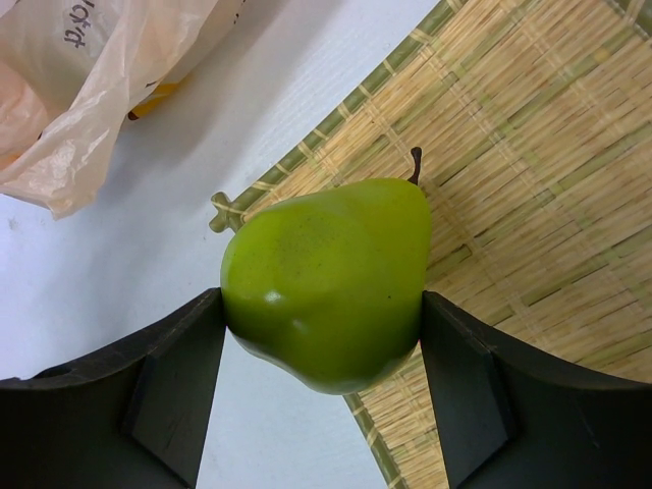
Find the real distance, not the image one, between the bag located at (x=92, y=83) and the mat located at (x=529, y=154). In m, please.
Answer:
0.211 m
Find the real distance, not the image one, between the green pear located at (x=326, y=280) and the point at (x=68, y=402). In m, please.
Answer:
0.072 m
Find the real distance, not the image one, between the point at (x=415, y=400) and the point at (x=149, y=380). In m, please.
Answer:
0.153 m
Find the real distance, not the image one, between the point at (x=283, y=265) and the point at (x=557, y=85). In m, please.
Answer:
0.134 m
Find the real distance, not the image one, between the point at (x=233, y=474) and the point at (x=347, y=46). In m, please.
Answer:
0.287 m
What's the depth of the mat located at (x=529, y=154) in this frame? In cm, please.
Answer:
Close to 16.8 cm.
